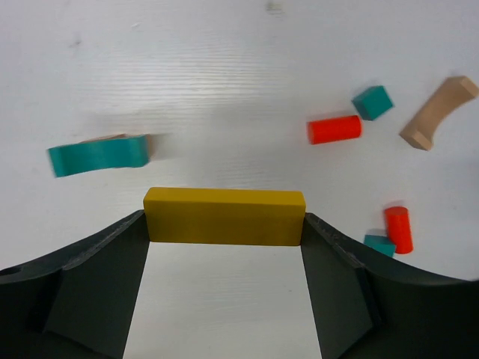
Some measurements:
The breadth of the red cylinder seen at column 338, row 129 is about 2.3 cm.
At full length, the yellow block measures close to 7.5 cm.
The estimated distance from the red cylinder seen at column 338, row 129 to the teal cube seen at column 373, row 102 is 4.1 cm.
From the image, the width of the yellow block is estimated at 2.7 cm.
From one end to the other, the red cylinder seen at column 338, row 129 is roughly 5.2 cm.
